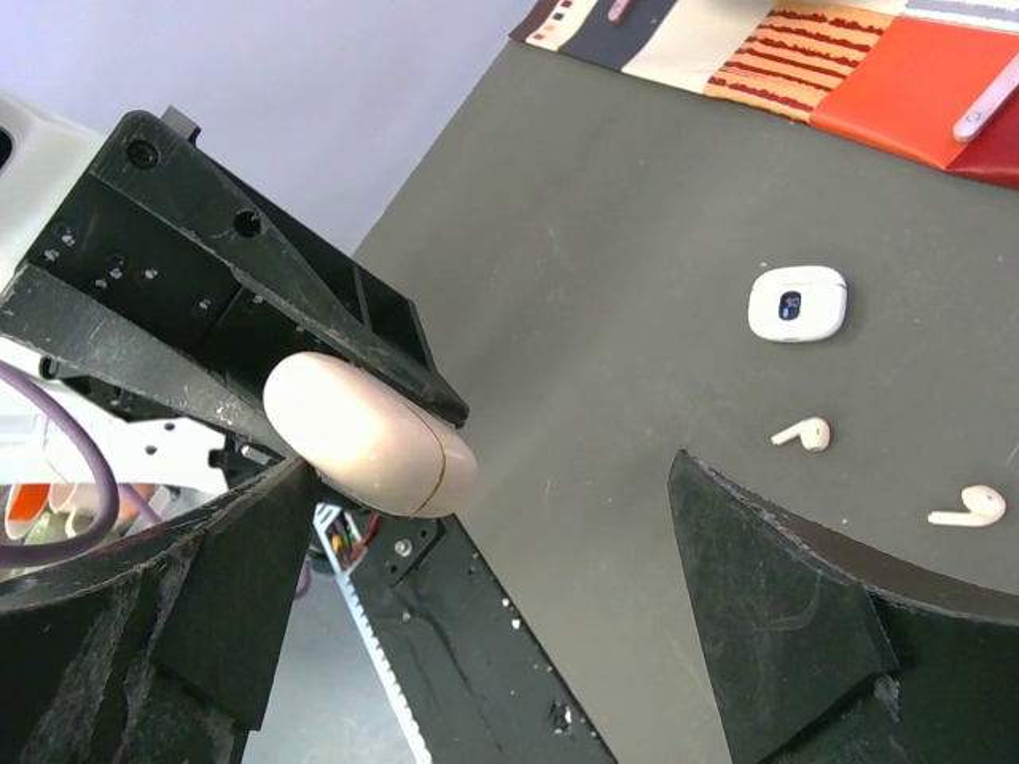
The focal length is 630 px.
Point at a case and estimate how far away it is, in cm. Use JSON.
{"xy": [370, 433], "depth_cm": 13.5}
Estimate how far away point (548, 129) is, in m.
0.57
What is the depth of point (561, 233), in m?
0.52
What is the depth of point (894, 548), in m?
0.32
